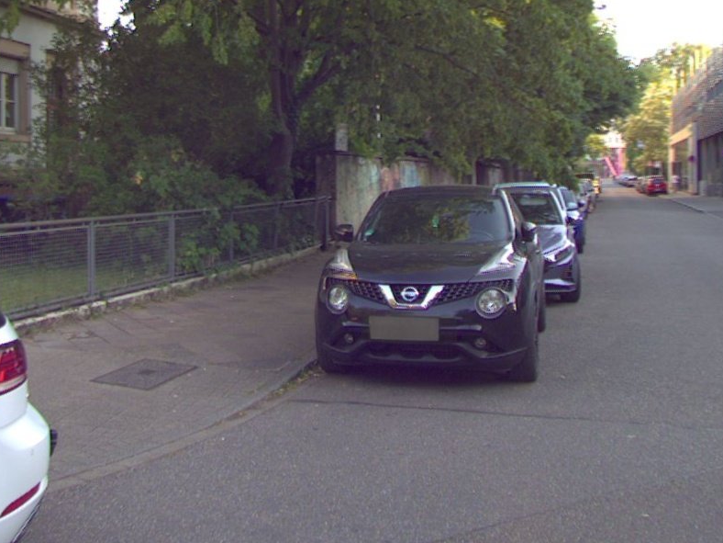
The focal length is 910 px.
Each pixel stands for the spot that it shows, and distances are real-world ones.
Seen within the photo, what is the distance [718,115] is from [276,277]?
59986 mm

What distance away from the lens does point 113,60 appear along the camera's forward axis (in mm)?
16625

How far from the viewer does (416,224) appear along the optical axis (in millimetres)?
9477

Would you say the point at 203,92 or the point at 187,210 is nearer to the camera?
the point at 187,210

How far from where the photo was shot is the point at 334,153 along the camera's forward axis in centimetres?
1949

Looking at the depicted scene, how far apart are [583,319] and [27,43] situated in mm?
13063

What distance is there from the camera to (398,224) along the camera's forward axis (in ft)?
31.5

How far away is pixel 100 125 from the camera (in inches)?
539

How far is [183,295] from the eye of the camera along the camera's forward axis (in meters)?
11.7

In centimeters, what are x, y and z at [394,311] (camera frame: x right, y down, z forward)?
(22, 28, 697)

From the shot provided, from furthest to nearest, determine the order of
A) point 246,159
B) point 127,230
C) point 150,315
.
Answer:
point 246,159, point 127,230, point 150,315

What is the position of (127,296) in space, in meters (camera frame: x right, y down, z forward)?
(-2.75, 0.29, 10.56)

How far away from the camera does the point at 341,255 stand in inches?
300

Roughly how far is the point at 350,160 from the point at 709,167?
63.3m

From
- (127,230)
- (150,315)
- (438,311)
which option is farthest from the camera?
(127,230)

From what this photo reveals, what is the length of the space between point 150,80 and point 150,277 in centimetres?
549

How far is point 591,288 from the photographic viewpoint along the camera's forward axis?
13.3 meters

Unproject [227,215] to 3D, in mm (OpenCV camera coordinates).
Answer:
(-2106, -834, 14030)

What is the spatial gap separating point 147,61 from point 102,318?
27.9 ft

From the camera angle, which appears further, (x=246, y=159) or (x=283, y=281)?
(x=246, y=159)

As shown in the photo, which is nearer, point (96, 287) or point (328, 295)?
point (328, 295)

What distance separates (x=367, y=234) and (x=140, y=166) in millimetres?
5117

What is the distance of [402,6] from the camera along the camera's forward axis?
48.1ft
